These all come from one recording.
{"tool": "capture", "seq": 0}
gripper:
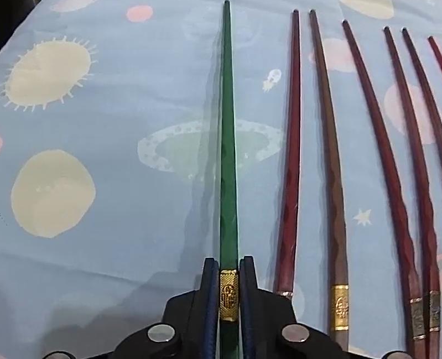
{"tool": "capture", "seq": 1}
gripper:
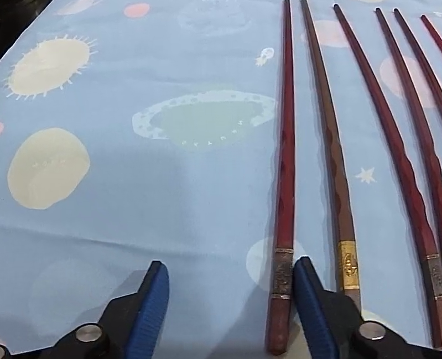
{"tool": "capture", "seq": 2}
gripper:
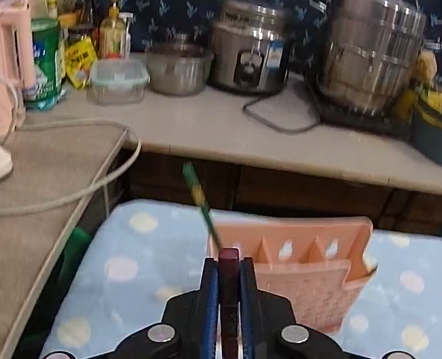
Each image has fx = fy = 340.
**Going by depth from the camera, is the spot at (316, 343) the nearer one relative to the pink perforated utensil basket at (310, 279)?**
Yes

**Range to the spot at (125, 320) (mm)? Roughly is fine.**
381 mm

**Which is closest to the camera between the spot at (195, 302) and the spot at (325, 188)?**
The spot at (195, 302)

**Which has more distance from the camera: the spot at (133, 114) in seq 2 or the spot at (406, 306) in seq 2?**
The spot at (133, 114) in seq 2

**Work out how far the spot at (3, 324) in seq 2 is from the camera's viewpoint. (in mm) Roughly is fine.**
280 mm

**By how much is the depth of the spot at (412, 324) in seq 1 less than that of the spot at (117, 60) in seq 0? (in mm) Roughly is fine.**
90 mm

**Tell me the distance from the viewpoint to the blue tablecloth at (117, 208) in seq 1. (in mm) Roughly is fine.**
143 mm

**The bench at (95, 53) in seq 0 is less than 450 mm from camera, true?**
Yes

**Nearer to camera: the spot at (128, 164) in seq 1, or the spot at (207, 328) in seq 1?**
The spot at (207, 328) in seq 1

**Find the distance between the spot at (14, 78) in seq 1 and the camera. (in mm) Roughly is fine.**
198 mm

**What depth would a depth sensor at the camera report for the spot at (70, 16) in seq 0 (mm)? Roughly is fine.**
224 mm

